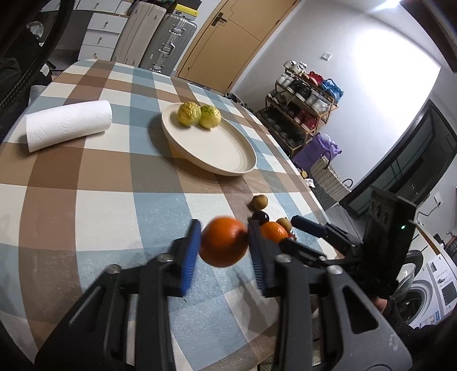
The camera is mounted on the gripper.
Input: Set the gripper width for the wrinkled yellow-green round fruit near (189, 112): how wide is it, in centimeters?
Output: Approx. 5.0 cm.
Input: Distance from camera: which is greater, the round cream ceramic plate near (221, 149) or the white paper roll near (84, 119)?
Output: The round cream ceramic plate.
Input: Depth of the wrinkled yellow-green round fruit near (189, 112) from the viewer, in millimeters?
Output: Approx. 337 mm.
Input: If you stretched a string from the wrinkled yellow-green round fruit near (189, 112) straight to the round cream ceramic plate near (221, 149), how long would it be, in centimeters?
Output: Approx. 10.8 cm.
